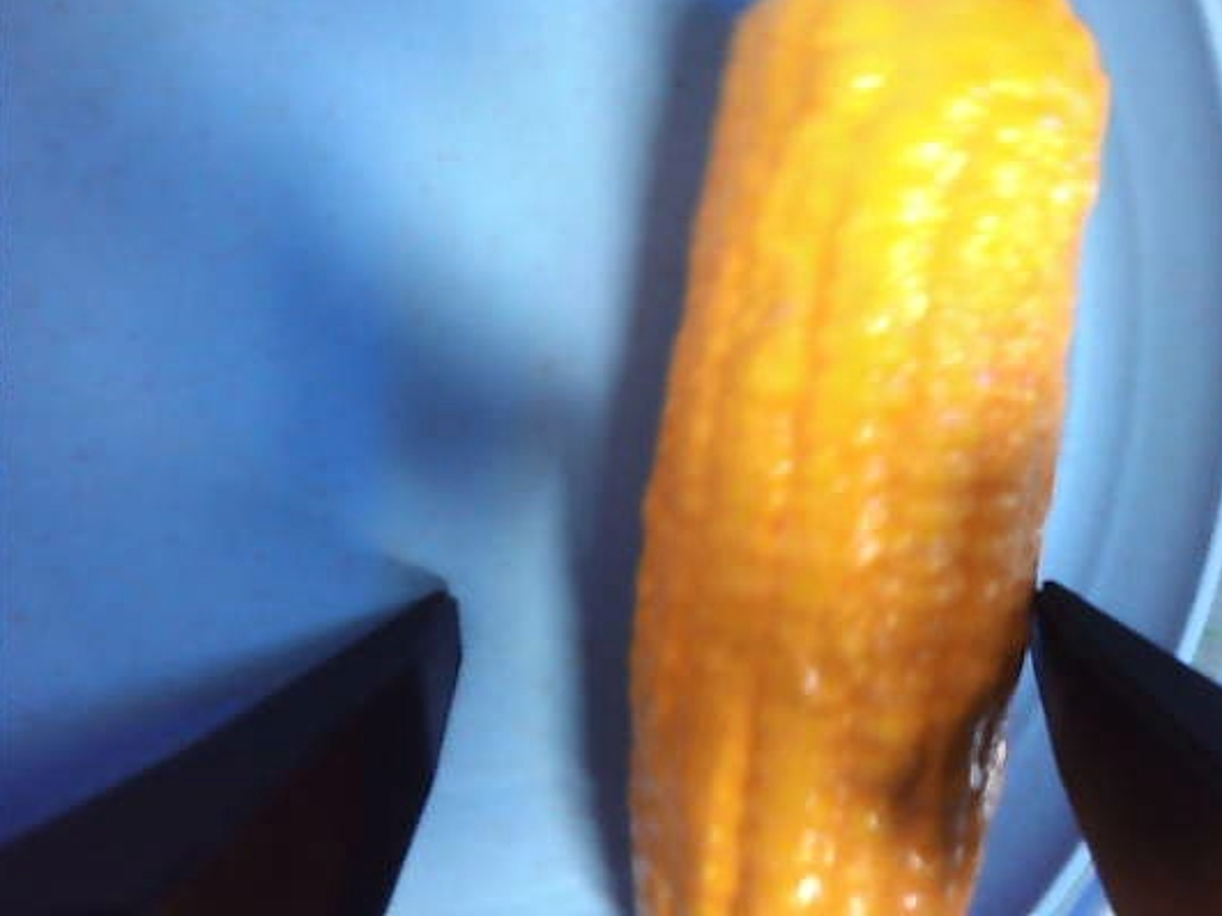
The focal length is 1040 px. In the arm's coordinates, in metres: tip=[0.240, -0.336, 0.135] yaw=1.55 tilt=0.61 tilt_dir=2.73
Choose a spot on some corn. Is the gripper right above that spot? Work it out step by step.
Corn: at (848, 502)
Spot straight below the gripper: (757, 616)
Error right in the picture ≈ 0.005 m
Error up in the picture ≈ 0.011 m
Picture right, in the arm's axes = (cos(yaw), sin(yaw)) = (cos(1.55), sin(1.55)) = (0.021, 1.000)
Picture up, in the arm's axes = (-sin(yaw), cos(yaw)) = (-1.000, 0.021)
Move = error right × picture right + error up × picture up = 0.005 × (0.021, 1.000) + 0.011 × (-1.000, 0.021) = (-0.011, 0.005) m
Goal = tip + move = (0.240, -0.336) + (-0.011, 0.005) = (0.229, -0.331) m
Length of the move = √((-0.011)² + 0.005²) = 0.012 m
Lined up (within 0.02 m)? 0.012 < 0.02, so yes
